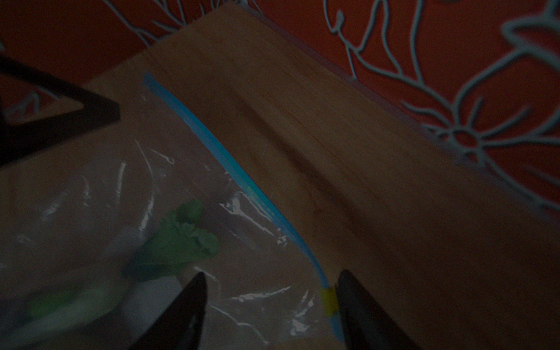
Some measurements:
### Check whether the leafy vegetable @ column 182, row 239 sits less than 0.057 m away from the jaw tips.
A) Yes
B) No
B

